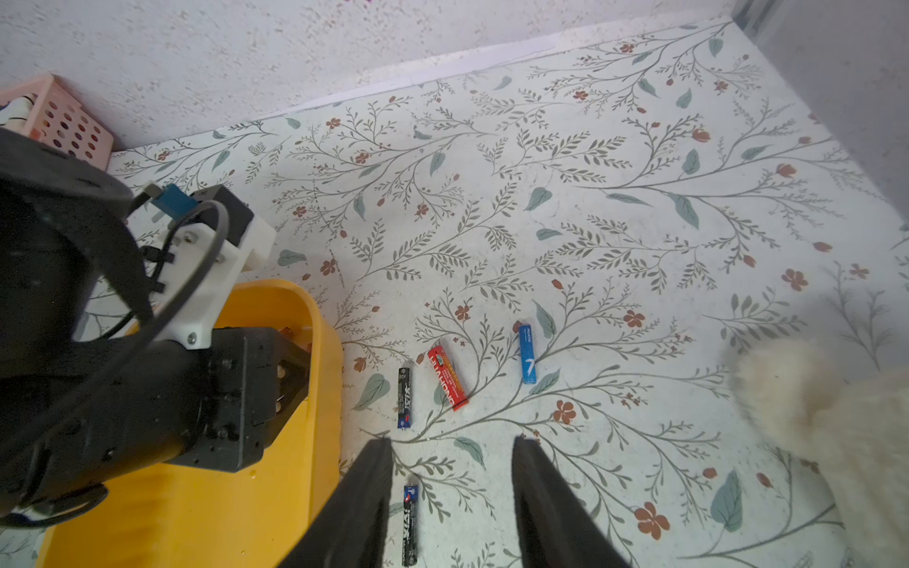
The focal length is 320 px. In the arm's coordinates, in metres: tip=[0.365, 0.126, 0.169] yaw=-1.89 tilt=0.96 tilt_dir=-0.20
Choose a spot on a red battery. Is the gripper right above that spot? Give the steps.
Red battery: pixel (448, 377)
Going straight down, the gripper lands at: (487, 458)
Error right in the image ≈ -0.026 m
Error up in the image ≈ 0.051 m
Image right, in the arm's axes = (cos(yaw), sin(yaw)) = (cos(-1.89), sin(-1.89)) = (-0.314, -0.949)
Image up, in the arm's axes = (-sin(yaw), cos(yaw)) = (0.949, -0.314)
Move = error right × image right + error up × image up = -0.026 × (-0.314, -0.949) + 0.051 × (0.949, -0.314) = (0.057, 0.009) m
Target = tip + move = (0.365, 0.126) + (0.057, 0.009) = (0.422, 0.135) m
Length of the move = √(0.057² + 0.009²) = 0.058 m
Lined up (within 0.02 m)? 0.058 ≥ 0.02, so no
